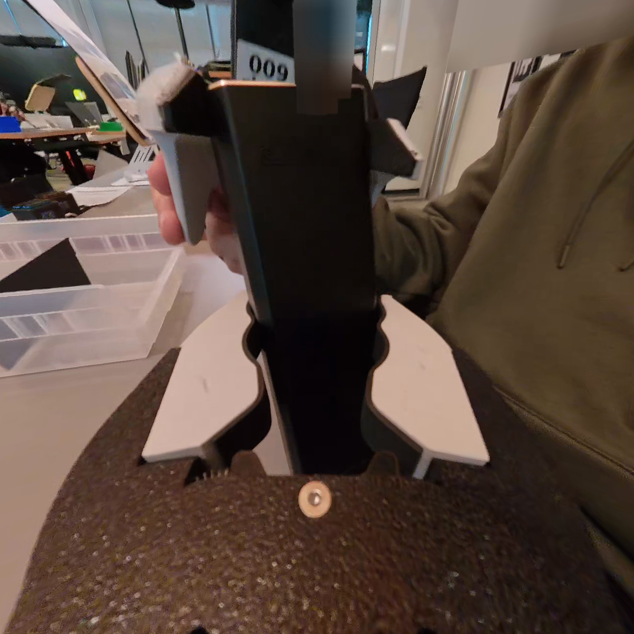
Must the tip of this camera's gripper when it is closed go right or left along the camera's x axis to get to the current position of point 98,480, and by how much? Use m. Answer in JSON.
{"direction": "left", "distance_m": 0.045}

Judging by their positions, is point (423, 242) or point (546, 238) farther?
point (423, 242)

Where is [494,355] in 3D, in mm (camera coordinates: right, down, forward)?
(164, 36, 245)

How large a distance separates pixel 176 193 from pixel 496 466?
13.0cm

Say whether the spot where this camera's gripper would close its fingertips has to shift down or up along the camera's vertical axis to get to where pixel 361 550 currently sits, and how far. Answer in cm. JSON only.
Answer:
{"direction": "down", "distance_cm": 4.8}

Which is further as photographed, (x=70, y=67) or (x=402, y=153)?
(x=70, y=67)

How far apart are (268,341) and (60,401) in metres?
0.285

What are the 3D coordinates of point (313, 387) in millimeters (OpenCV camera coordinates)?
(-1, 29, 108)

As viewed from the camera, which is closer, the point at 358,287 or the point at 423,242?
the point at 358,287

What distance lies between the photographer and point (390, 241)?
13.04 inches

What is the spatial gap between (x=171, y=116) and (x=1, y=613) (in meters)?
0.267

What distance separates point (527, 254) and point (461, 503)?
29.0cm

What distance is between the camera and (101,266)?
0.410m

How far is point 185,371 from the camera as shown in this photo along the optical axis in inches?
3.18

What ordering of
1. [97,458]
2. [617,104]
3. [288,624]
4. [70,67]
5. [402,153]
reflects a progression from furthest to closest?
[70,67] → [617,104] → [402,153] → [97,458] → [288,624]

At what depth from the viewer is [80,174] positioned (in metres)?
3.195

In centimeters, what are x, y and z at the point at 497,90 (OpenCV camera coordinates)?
(178.9, -224.0, 263.6)

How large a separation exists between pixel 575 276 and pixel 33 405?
50.5 cm

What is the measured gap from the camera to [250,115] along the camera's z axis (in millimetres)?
75

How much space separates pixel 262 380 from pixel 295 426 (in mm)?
44

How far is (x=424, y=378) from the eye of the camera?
79 mm

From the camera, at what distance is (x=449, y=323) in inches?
11.24

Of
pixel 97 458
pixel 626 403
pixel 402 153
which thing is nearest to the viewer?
pixel 97 458

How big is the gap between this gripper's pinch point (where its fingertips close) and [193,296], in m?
0.321

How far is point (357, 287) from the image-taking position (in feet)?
0.334

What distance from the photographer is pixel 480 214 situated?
331 mm

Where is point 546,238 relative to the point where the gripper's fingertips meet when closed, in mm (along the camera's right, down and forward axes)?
(214, -63, 105)
